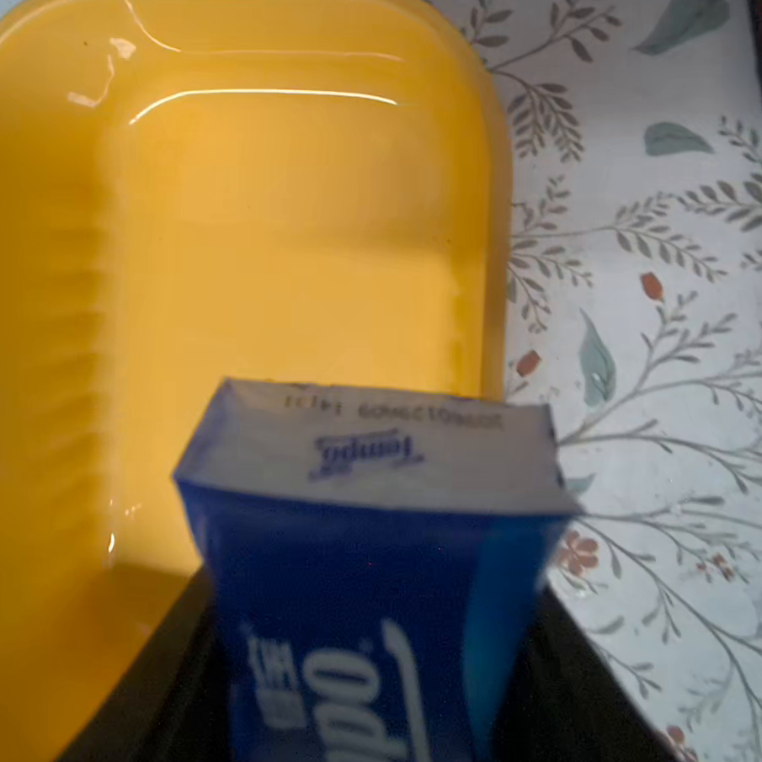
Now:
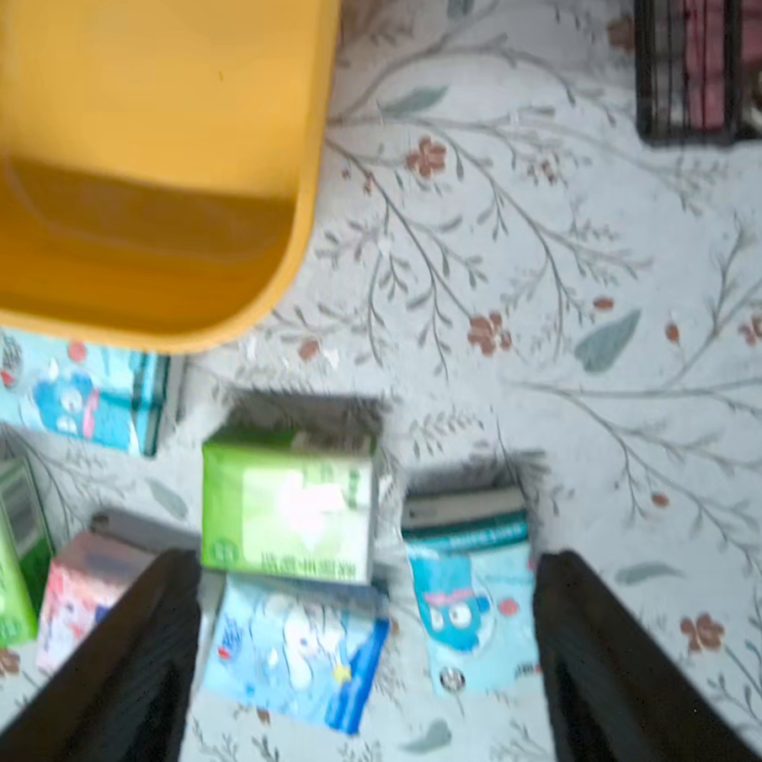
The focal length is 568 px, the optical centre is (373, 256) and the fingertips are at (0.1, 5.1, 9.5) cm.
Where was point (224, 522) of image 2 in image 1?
out of view
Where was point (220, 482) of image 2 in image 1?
out of view
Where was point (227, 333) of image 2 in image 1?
out of view
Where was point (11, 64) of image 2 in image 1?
[116, 470]
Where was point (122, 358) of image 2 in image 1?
out of view
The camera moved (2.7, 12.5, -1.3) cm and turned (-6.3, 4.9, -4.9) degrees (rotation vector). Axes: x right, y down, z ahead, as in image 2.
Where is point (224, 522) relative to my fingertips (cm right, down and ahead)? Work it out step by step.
Match in image 1: out of view, so can't triangulate
Estimated depth ~ 24.1 cm
Right of the camera ~ -6.3 cm
Down from the camera ~ 10.5 cm
Offset = (right, down, depth) - fingertips = (-6.3, 10.5, 24.1) - (0.1, 5.1, 9.5) = (-6.4, 5.4, 14.6) cm
Between the fingers? no
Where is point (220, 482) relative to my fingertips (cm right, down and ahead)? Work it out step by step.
Match in image 1: out of view, so can't triangulate
Estimated depth ~ 23.9 cm
Right of the camera ~ -6.5 cm
Down from the camera ~ 8.8 cm
Offset = (right, down, depth) - fingertips = (-6.5, 8.8, 23.9) - (0.1, 5.1, 9.5) = (-6.6, 3.7, 14.4) cm
Between the fingers? no
